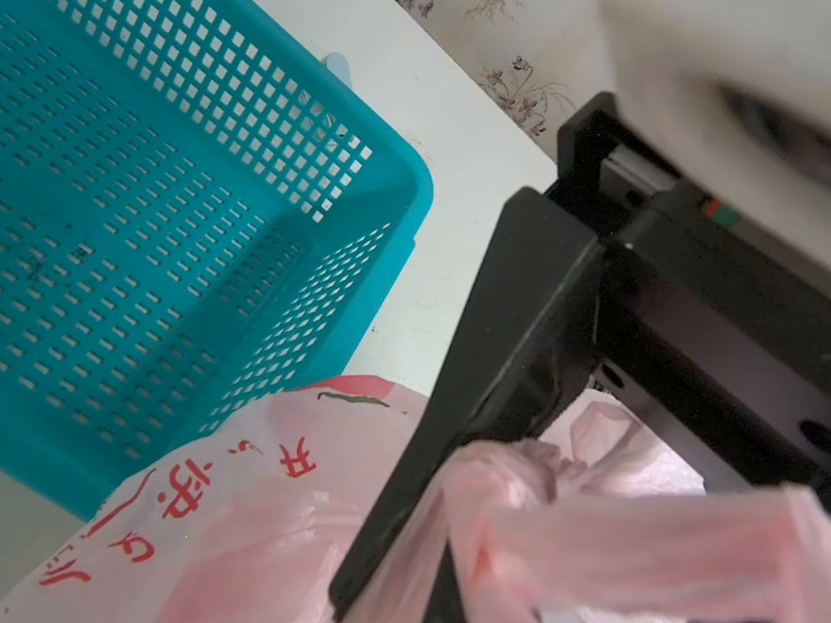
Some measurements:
Before grasping the teal basket at (x=36, y=182), should you move the gripper right? True or false? false
Camera-to-teal basket at (x=36, y=182) range? A rough figure will do. 13 inches
